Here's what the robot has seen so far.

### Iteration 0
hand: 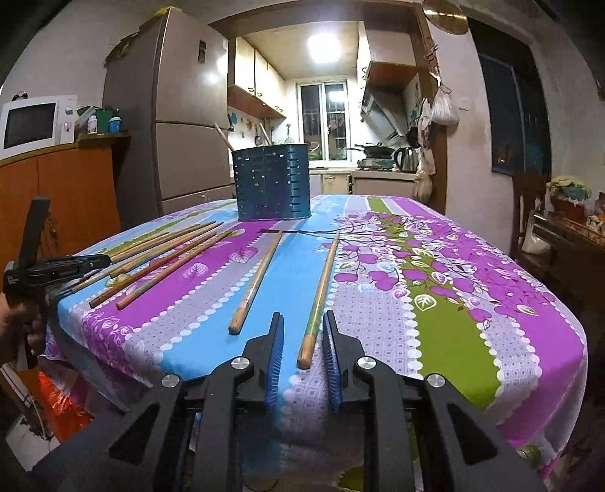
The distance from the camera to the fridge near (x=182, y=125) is 84.7cm.
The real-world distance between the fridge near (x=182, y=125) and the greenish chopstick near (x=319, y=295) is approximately 109.4cm.

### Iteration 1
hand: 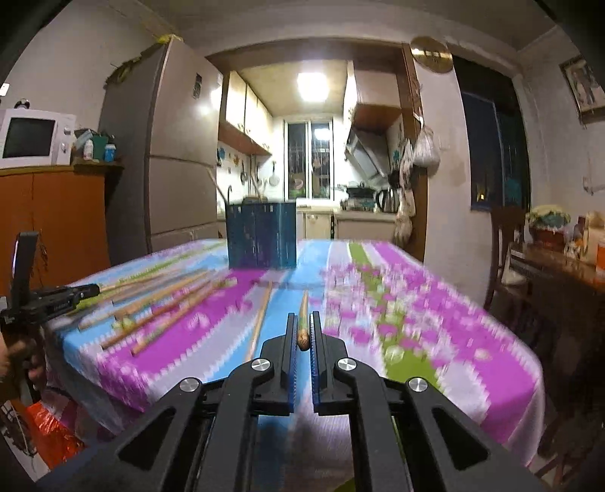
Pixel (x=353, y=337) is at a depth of 21.7cm.
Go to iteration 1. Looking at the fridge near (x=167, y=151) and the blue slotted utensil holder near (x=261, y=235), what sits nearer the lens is the blue slotted utensil holder.
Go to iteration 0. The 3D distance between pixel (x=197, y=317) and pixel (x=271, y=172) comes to 32.1cm.
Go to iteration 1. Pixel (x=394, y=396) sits 6.6cm from the camera.
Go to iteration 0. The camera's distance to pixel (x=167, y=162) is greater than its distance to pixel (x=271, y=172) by 42.1cm.
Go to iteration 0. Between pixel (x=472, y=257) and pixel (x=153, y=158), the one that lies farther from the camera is pixel (x=153, y=158).
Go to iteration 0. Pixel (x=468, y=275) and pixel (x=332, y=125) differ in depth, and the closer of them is pixel (x=468, y=275).
